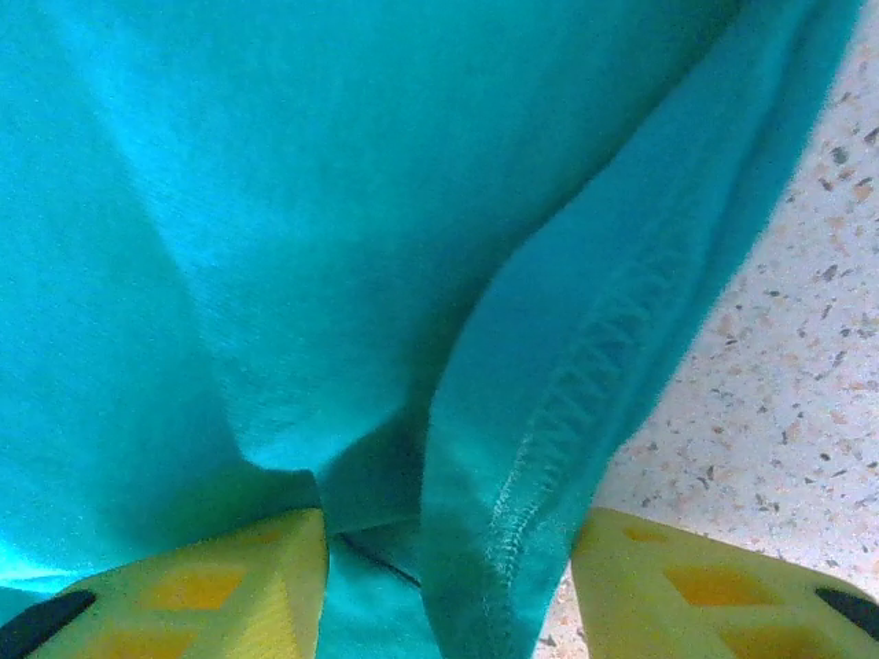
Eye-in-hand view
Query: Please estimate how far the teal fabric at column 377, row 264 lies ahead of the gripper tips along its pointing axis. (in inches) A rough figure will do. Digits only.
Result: 1
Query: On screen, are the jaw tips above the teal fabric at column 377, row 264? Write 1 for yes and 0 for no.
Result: 0
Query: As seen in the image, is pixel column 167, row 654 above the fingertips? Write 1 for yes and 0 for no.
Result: 0
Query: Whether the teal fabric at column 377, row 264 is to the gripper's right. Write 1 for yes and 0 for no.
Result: 0
